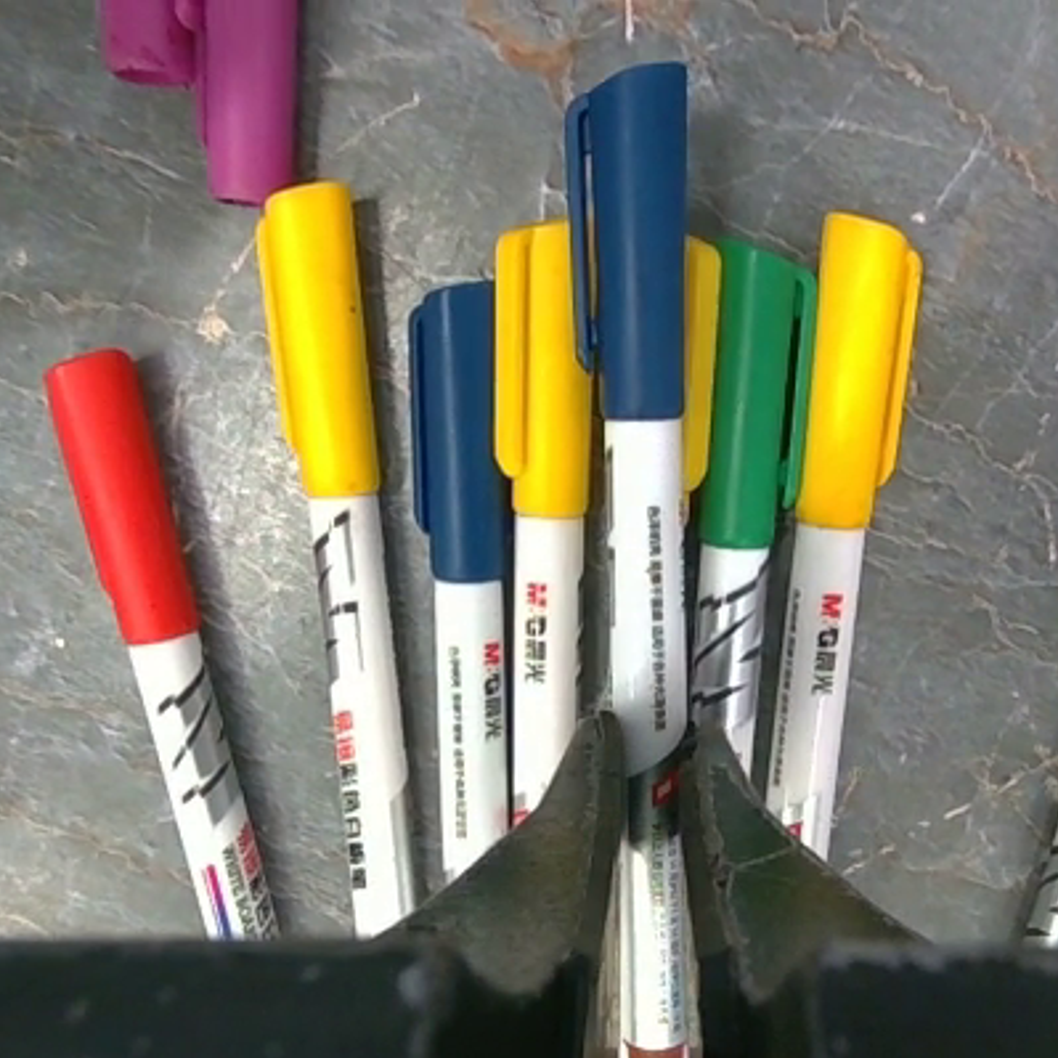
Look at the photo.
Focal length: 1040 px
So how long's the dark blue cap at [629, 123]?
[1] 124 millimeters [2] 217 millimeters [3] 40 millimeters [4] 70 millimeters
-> [3]
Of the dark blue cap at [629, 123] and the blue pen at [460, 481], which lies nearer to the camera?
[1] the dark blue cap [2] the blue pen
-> [1]
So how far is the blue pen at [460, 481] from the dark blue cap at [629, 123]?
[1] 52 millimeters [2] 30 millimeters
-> [1]
